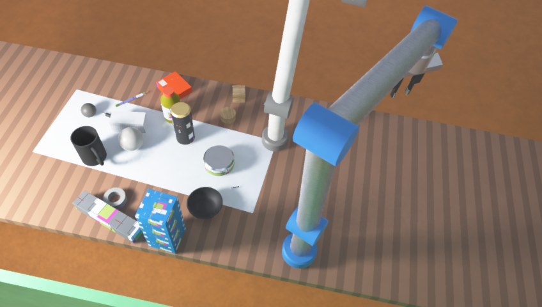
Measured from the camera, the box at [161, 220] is 37 inches away.
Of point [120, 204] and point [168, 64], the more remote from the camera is point [168, 64].
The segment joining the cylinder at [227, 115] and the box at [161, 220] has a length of 18 inches.
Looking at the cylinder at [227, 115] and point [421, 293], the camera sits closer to point [421, 293].
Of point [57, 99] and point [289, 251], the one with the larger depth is point [57, 99].
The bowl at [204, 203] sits 46 inches from the camera.
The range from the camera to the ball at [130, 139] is 47 inches.
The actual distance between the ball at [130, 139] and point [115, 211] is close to 8 inches.
